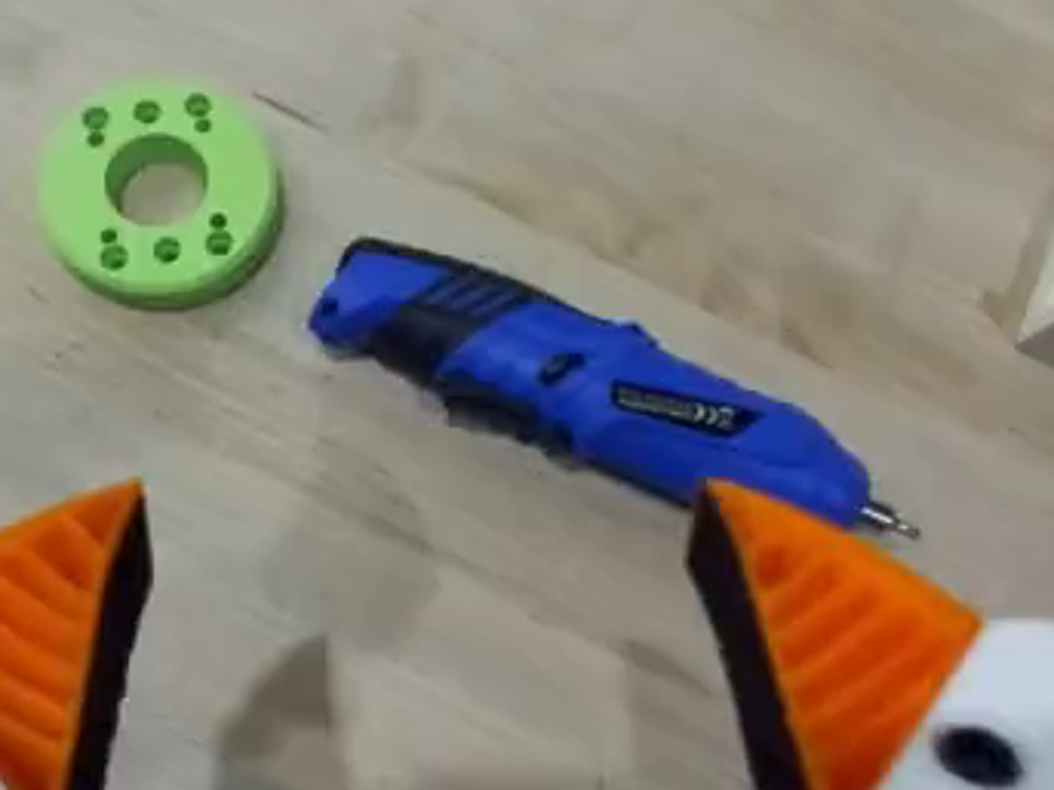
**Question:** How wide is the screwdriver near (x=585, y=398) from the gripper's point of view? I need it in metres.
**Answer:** 0.051

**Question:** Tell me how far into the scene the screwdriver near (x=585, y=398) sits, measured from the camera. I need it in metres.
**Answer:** 0.386

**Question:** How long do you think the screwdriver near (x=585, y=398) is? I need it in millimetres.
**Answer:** 204

